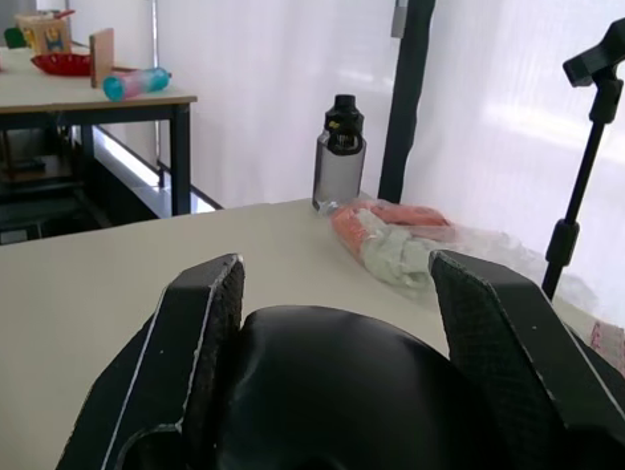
What depth would a depth sensor at the camera report for the spot at pixel (x=307, y=225)?
A) 88.3 centimetres B) 414.3 centimetres C) 191.3 centimetres
A) 88.3 centimetres
What depth would a depth sensor at the camera report for the spot at pixel (x=353, y=161)?
A) 169.1 centimetres B) 24.0 centimetres C) 46.0 centimetres D) 88.2 centimetres
D) 88.2 centimetres
What depth would a depth sensor at the camera report for the spot at pixel (x=438, y=355)?
A) 8.3 centimetres B) 17.7 centimetres
A) 8.3 centimetres
